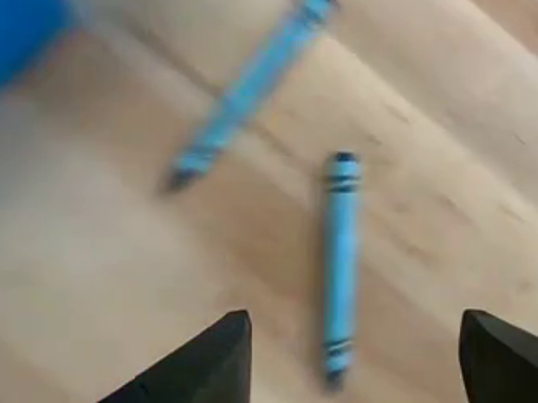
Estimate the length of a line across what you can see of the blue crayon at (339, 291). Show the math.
Real span ≈ 9.2 cm
Opposite edges: (337, 389), (343, 152)
Span in pixels = √((343 − 337)² + (389 − 152)²) = 237 px
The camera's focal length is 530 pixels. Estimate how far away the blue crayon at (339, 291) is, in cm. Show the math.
Distance = focal length × real span ÷ span in pixels = 530 × 9.2 ÷ 237 = 20.6 cm
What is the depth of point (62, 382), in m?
0.203
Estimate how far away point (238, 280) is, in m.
0.203
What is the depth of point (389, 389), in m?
0.209
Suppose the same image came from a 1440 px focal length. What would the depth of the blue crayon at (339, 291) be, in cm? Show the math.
Distance = focal length × real span ÷ span in pixels = 1440 × 9.2 ÷ 237 = 55.9 cm
